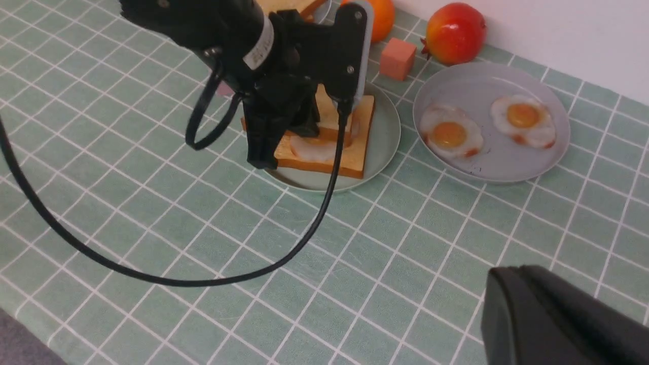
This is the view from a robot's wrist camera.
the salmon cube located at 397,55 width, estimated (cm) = 4.5
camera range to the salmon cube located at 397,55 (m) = 0.603
